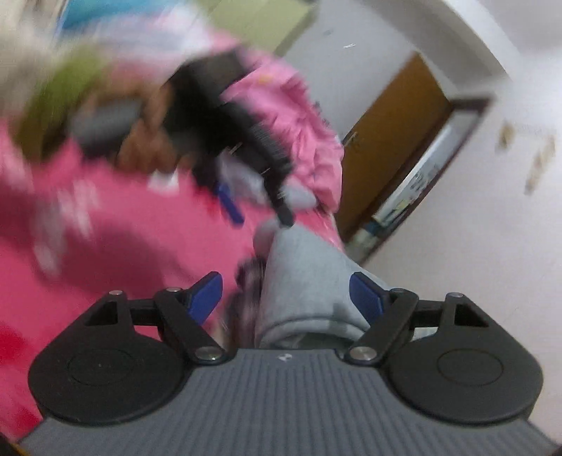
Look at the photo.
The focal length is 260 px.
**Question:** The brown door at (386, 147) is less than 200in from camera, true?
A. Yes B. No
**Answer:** A

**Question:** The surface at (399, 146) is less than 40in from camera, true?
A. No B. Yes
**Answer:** A

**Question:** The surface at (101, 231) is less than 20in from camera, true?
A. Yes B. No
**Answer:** A

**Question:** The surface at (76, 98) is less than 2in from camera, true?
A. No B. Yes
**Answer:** A

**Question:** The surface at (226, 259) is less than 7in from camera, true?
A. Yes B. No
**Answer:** B

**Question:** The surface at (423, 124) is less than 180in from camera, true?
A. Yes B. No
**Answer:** A

